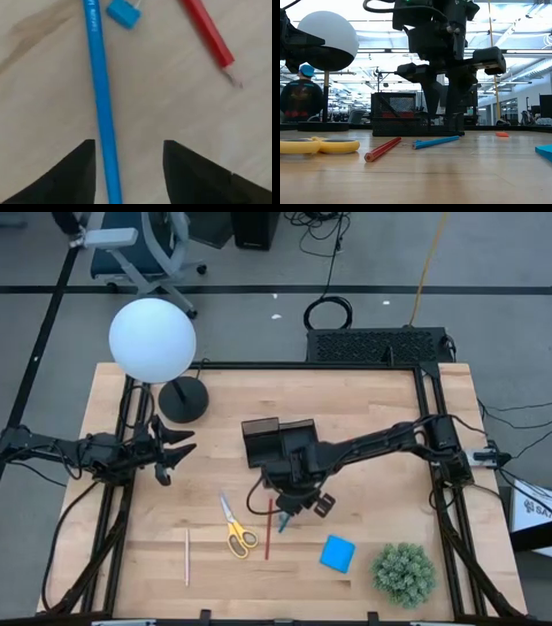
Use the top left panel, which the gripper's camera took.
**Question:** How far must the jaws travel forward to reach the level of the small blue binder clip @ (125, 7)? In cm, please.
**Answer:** 4.1 centimeters

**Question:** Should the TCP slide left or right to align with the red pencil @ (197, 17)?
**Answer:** right

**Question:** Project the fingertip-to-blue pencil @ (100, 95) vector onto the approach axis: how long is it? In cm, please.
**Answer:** 3.2 centimeters

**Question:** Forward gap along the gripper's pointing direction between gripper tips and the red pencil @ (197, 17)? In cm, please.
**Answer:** 4.2 centimeters

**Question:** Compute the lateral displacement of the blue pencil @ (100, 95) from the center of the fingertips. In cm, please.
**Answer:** left: 1.2 centimeters

